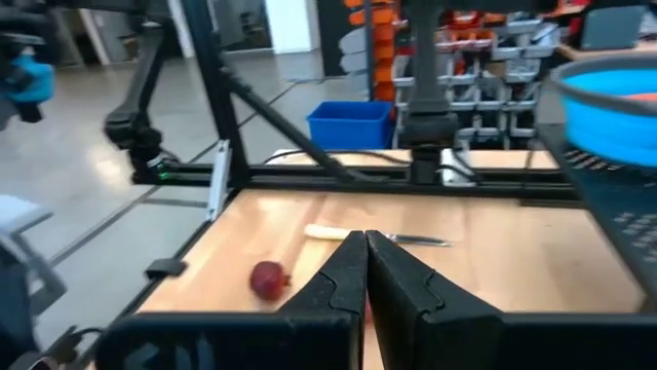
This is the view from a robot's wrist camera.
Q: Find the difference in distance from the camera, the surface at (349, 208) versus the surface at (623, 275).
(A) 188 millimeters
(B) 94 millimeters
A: A
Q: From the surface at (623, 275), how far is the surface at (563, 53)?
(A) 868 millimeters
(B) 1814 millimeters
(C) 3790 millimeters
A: B
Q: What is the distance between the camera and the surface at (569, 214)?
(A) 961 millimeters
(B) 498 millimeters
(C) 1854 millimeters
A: B
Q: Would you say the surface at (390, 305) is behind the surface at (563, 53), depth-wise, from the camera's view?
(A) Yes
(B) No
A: B
